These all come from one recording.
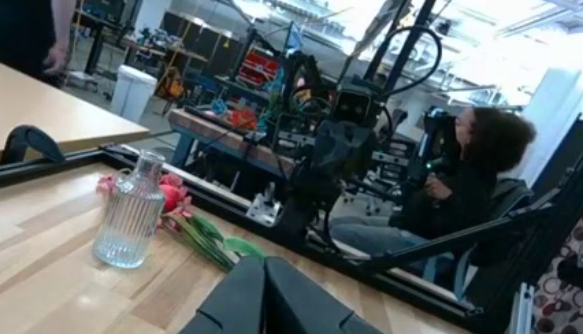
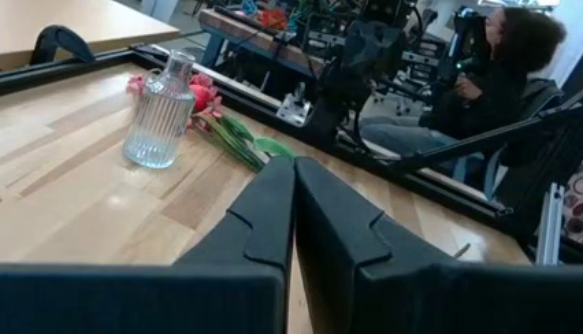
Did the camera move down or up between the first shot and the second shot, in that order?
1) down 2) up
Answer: 1
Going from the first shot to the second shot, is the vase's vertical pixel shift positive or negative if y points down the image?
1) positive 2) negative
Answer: 2
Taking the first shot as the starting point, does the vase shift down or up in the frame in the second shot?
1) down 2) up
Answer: 2
